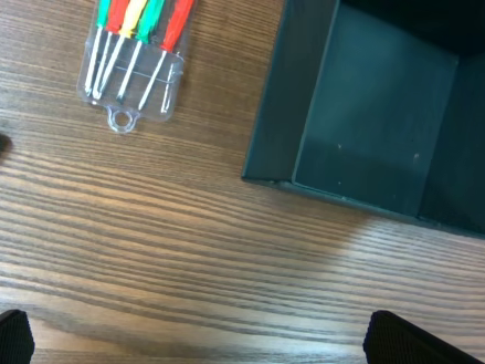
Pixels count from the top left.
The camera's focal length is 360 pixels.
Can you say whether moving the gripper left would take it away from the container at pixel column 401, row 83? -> yes
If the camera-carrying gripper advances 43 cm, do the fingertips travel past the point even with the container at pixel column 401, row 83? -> yes
